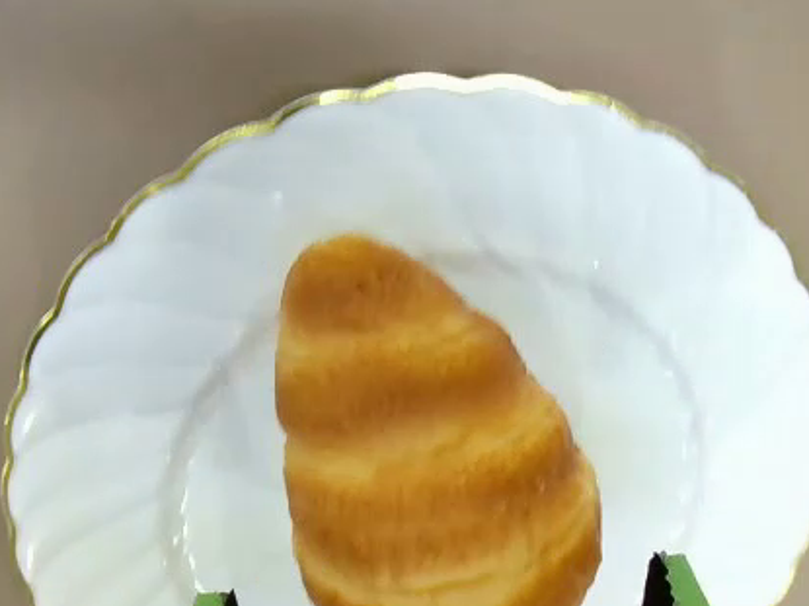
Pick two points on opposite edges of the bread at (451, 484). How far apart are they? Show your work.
True size ≈ 6.7 cm
Edge pixels: (288, 505), (592, 467)
Size in pixels = √((592 - 288)² + (505 - 467)²) = 306 px
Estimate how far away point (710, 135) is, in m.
0.153
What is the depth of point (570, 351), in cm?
16.5
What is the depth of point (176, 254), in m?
0.139
